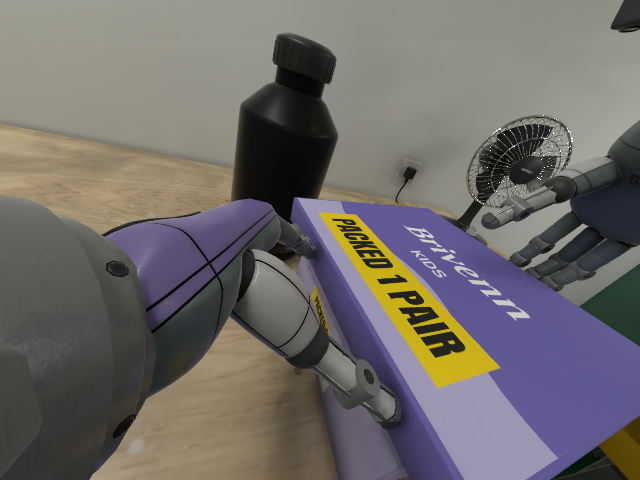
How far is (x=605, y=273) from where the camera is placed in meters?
2.028

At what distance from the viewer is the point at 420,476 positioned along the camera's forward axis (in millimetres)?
105

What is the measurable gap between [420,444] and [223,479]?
0.639ft

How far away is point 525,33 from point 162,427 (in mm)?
1192

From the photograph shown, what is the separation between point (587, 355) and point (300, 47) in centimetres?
39.0

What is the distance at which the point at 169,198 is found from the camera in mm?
498

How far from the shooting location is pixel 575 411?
0.413 ft

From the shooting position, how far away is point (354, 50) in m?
0.617

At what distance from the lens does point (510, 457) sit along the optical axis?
0.100 meters

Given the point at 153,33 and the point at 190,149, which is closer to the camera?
the point at 153,33

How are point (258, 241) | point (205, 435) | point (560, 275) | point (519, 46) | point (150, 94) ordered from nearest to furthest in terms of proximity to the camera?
1. point (258, 241)
2. point (205, 435)
3. point (560, 275)
4. point (150, 94)
5. point (519, 46)

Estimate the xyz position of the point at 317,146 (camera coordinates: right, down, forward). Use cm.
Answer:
(-0.3, -12.7, 31.7)

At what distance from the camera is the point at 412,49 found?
648mm

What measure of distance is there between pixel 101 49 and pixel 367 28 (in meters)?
0.615

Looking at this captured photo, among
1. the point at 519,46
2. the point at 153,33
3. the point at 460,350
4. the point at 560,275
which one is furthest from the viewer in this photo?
the point at 519,46

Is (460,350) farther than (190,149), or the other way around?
(190,149)

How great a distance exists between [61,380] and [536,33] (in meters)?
1.153

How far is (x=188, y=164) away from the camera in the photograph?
0.651 m

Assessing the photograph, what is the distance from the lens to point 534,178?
0.657 meters

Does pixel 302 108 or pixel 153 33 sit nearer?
pixel 302 108

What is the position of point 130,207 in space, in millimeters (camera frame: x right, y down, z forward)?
(-356, -61, 438)

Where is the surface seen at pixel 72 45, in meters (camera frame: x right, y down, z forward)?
(-0.523, -0.411, 0.492)

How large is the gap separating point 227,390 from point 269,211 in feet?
0.752
